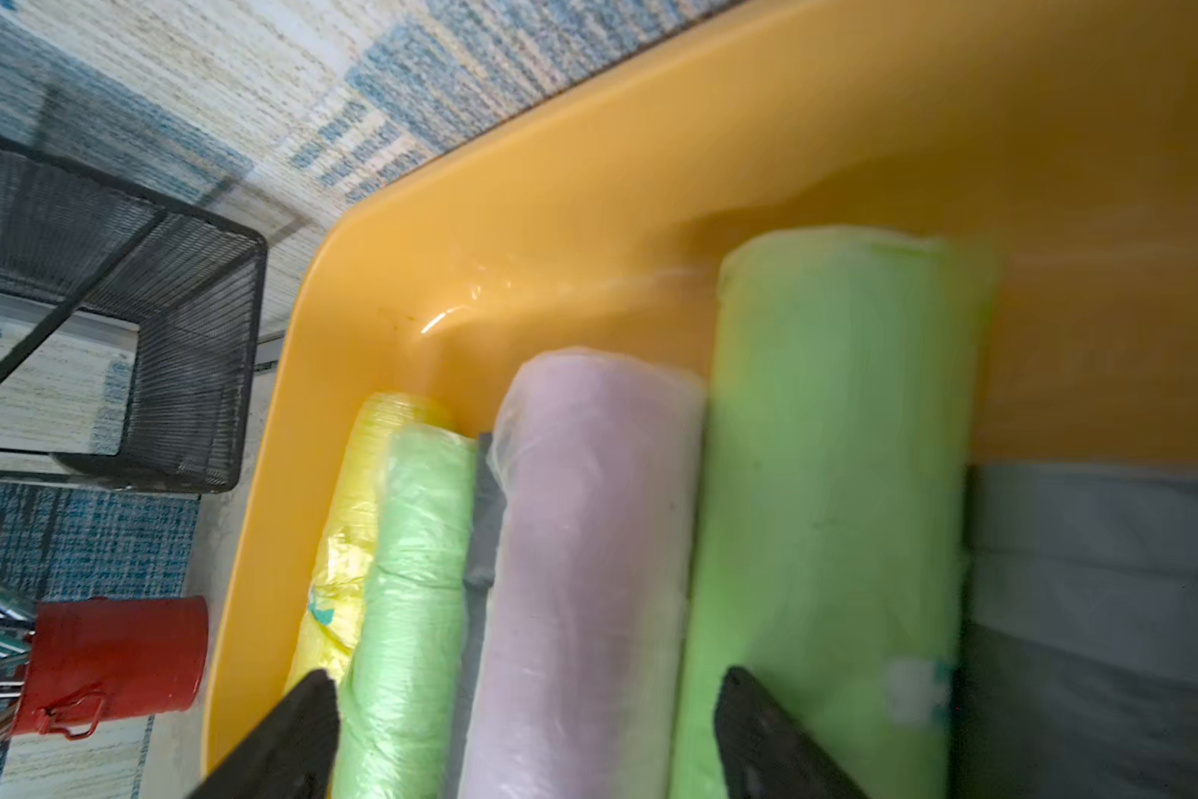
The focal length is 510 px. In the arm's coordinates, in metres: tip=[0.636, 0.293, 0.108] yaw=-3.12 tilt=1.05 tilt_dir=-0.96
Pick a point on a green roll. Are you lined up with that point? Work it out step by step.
Green roll: pixel (852, 310)
Where the gripper would land if lowered straight down: (586, 692)
Gap right in the picture ≈ 0.059 m
Gap up in the picture ≈ 0.067 m
Picture right, in the arm's axes = (cos(yaw), sin(yaw)) = (cos(-3.12), sin(-3.12)) = (-1.000, -0.022)
Picture up, in the arm's axes = (-sin(yaw), cos(yaw)) = (0.022, -1.000)
Move = gap right × picture right + gap up × picture up = 0.059 × (-1.000, -0.022) + 0.067 × (0.022, -1.000) = (-0.058, -0.068) m
New position = tip + move = (0.636, 0.293) + (-0.058, -0.068) = (0.578, 0.225) m
Distance to move = √((-0.058)² + (-0.068)²) = 0.089 m
Lined up (within 0.02 m)? 0.089 ≥ 0.02, so no
